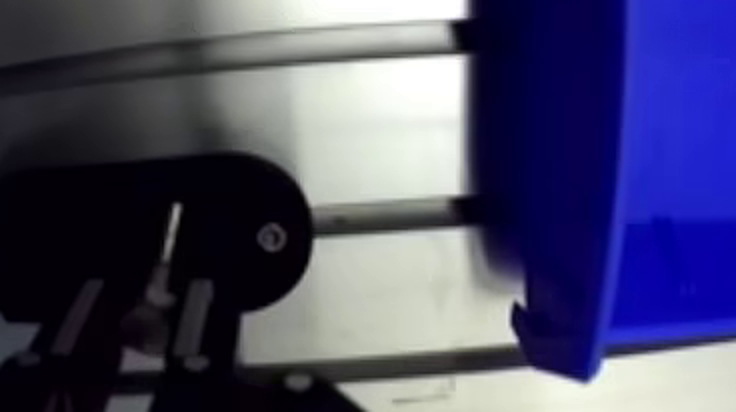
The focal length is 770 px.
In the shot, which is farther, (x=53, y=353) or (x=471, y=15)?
(x=471, y=15)

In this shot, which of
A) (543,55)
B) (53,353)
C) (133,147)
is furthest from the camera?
(133,147)

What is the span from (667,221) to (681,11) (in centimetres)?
6.3

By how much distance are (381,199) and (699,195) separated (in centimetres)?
9.9

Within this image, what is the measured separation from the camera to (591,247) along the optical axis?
15.5cm

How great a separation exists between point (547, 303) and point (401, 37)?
0.267ft

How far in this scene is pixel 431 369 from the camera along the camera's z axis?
0.791ft

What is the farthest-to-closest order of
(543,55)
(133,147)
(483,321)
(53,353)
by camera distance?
(483,321), (133,147), (543,55), (53,353)

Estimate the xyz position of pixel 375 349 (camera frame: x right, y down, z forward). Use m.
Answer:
(0.002, 0.043, 0.232)

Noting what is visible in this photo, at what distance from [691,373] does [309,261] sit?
0.464 ft

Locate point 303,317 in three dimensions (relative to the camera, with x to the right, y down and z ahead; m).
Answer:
(-0.019, 0.033, 0.228)

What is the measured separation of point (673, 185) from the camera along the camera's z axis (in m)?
0.220

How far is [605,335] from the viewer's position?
15.1 centimetres

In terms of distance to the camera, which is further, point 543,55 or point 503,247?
point 503,247

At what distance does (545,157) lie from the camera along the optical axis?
7.42 inches

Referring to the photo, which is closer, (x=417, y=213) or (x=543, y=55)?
(x=543, y=55)

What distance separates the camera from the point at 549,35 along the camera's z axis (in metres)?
0.175

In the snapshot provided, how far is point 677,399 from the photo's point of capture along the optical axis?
0.820 feet

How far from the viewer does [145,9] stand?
0.194 meters

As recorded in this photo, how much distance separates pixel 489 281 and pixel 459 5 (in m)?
0.082

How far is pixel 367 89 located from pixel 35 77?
0.312 ft

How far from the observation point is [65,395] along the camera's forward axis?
4.90 inches

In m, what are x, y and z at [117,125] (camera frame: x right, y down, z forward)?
(-0.069, -0.023, 0.204)
